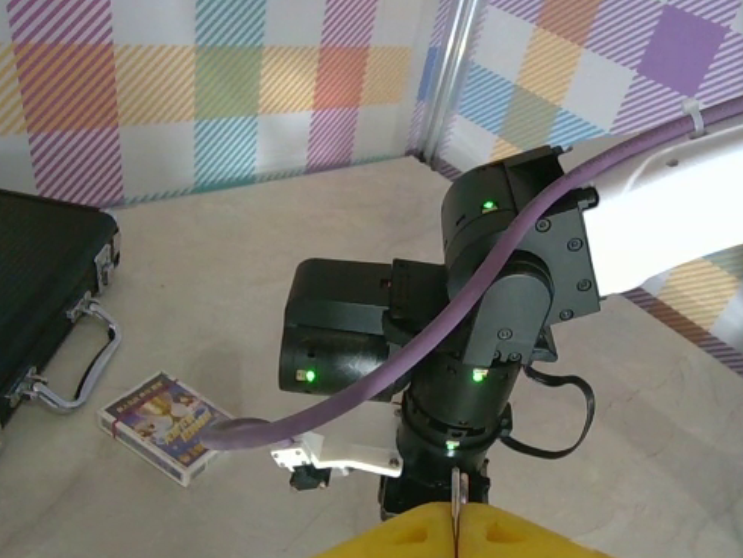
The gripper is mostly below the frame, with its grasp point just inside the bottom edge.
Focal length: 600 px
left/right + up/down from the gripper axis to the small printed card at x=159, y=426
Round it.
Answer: left by 22 centimetres and down by 20 centimetres
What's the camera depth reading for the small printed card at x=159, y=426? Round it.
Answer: ~44 centimetres
